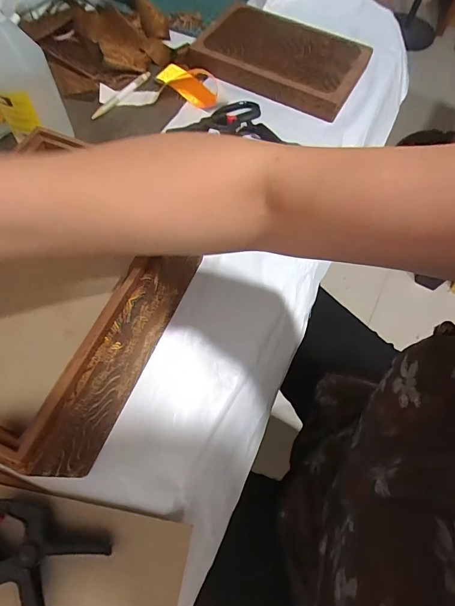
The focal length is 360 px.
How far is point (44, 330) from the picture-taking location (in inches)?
11.11

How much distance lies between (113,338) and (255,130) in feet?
1.409

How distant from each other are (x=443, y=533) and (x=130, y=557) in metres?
0.244

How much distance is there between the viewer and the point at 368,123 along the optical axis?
0.655 m

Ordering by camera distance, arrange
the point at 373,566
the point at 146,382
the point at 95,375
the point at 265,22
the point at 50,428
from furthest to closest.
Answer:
the point at 265,22 → the point at 146,382 → the point at 95,375 → the point at 50,428 → the point at 373,566

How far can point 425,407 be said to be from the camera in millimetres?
225

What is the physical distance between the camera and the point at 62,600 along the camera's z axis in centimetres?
28.3

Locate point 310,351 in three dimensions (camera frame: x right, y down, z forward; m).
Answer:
(0.137, 0.080, 0.587)

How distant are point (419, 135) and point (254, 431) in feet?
4.238

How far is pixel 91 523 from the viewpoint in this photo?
30.7 centimetres

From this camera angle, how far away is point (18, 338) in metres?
0.282

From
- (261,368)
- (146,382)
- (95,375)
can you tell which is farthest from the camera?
(261,368)

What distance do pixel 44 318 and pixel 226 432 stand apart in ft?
0.717

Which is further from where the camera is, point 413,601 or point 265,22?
point 265,22

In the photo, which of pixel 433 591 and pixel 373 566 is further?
pixel 373 566

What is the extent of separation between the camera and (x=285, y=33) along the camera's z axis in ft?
1.981

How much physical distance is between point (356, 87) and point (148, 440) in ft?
2.017

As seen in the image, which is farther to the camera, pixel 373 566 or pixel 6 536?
pixel 6 536

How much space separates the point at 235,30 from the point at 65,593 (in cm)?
74.9

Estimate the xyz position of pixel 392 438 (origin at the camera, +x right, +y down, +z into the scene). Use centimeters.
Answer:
(11.2, 9.3, 24.3)

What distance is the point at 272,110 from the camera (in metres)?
0.609

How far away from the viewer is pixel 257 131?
557 millimetres

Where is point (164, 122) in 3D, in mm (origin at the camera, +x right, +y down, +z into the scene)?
(-104, -296, 585)
